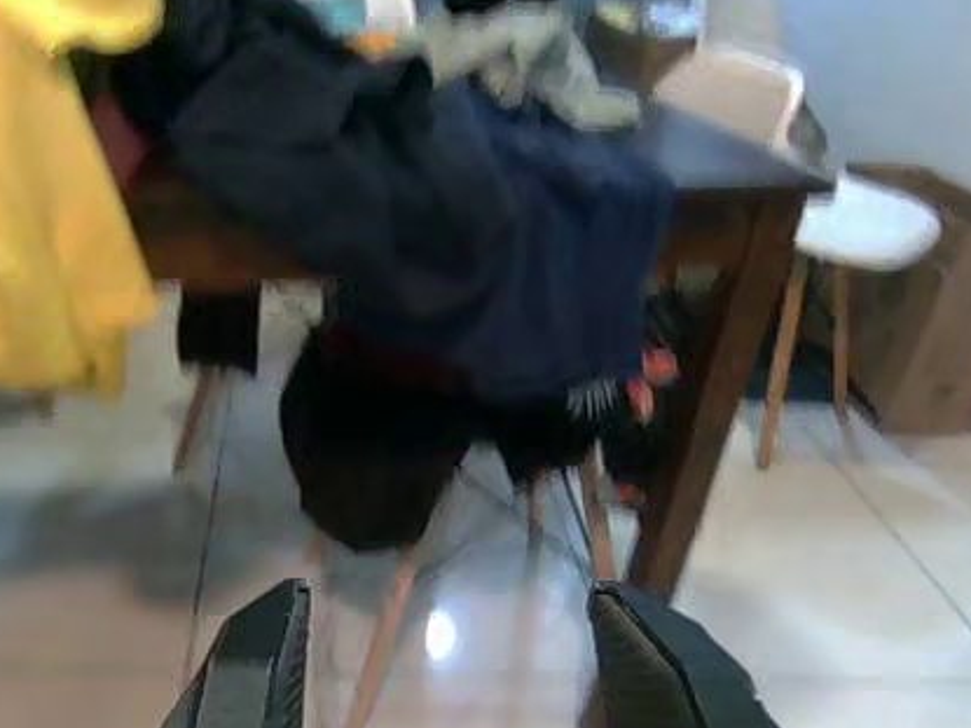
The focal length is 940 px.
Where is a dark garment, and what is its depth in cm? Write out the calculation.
Pixel: (558, 326)
Opposite edges: (463, 372), (592, 133)
Size in pixels = sqrt((592 - 463)^2 + (372 - 133)^2) = 272 px
Physical size ≈ 18.1 cm
Depth = focal length * physical size / size in pixels = 940 * 18.1 / 272 = 62.6 cm
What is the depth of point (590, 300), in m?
0.630
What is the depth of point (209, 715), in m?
0.082
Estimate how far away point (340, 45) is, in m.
0.570
